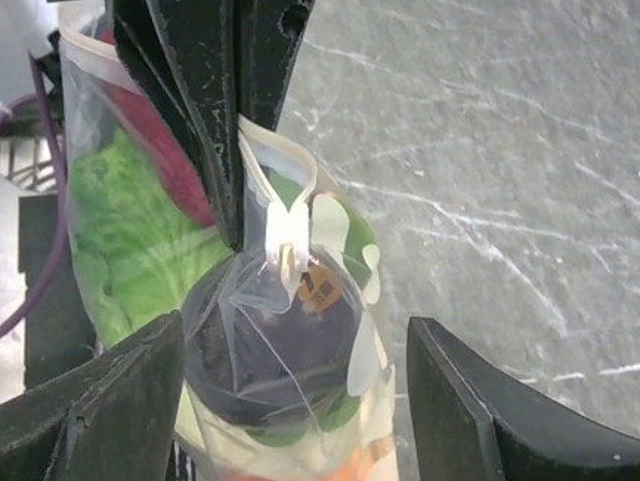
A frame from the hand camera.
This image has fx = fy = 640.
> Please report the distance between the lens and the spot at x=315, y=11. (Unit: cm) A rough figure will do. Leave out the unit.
63
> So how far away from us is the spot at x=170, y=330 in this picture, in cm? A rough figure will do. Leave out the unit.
14
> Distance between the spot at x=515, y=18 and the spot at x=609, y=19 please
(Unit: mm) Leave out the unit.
107
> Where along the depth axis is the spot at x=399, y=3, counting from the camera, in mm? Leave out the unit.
652
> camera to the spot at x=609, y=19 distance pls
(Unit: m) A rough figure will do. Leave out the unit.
0.68
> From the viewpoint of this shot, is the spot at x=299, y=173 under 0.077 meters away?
No.
